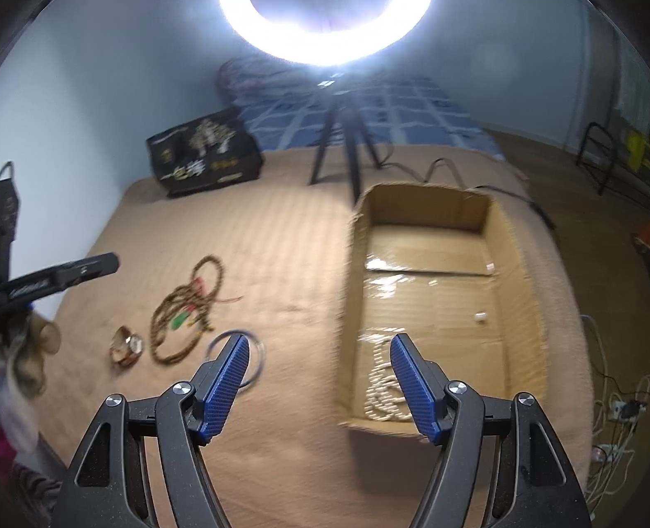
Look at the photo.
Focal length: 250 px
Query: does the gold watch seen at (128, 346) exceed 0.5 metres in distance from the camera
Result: no
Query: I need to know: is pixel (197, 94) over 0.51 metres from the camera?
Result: yes
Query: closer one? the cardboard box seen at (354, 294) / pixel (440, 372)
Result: pixel (440, 372)
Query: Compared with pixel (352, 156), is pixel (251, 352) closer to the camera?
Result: yes
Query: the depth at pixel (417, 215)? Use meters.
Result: about 0.310 metres
